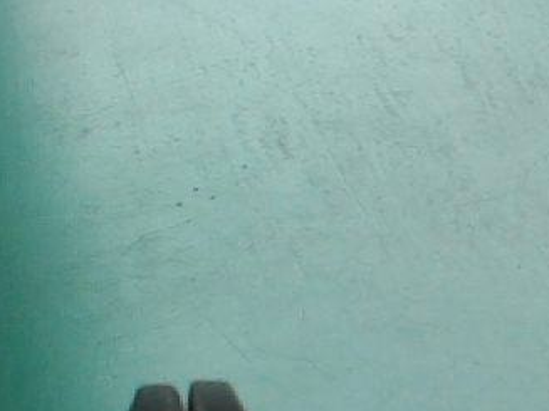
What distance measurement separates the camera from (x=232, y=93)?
1.562 feet

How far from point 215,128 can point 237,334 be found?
141 millimetres

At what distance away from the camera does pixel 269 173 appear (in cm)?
42.7

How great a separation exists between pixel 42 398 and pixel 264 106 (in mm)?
216

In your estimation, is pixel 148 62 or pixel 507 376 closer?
pixel 507 376

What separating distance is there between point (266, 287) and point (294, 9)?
0.238 m

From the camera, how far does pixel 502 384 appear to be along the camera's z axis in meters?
0.343

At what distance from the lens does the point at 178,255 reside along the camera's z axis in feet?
1.252

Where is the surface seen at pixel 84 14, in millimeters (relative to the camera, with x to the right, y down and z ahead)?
(-123, -124, 531)

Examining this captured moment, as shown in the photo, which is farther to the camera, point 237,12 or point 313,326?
point 237,12

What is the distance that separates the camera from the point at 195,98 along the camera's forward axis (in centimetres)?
47.1

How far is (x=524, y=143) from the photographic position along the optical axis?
1.494ft

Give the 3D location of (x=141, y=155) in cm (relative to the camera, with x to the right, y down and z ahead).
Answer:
(-7.0, -2.7, 43.2)

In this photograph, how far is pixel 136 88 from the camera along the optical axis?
475mm

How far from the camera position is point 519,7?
55.5 centimetres

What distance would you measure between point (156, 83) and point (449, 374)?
238 millimetres

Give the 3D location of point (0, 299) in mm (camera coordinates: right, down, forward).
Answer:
(-121, 42, 357)

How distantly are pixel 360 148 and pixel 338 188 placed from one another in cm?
3.5

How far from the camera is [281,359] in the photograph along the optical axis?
344 mm

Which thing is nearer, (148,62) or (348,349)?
(348,349)

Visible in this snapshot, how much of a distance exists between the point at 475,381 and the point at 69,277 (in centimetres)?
17.8
